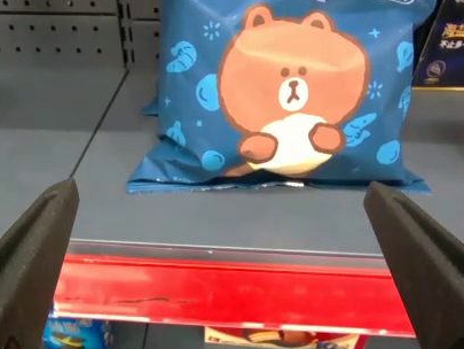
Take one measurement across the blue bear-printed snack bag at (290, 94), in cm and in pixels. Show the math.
True size ≈ 16.5 cm
Opposite edges: (159, 94), (410, 94)
Apparent size = 410 − 159 = 251 px
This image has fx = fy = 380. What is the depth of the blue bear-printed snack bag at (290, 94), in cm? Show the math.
Depth = focal length × true size / apparent size = 380 × 16.5 / 251 = 25.0 cm
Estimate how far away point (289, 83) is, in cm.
23.9
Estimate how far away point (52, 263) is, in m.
0.100
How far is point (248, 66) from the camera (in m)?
0.234
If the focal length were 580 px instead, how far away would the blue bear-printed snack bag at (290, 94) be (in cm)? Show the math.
Depth = focal length × true size / apparent size = 580 × 16.5 / 251 = 38.1 cm
